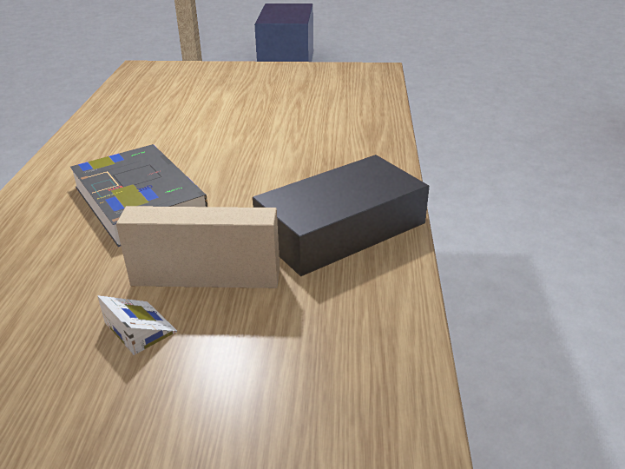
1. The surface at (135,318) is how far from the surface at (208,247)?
Roughly 10 centimeters
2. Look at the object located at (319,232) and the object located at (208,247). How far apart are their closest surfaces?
Roughly 1 centimeter
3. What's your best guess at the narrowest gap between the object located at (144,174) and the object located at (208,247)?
Roughly 5 centimeters
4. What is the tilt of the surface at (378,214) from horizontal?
Roughly 90°
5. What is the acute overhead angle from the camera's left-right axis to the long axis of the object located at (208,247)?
Roughly 2°
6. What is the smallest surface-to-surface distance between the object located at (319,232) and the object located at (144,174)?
Roughly 8 centimeters
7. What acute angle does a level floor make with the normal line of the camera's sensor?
Roughly 34°
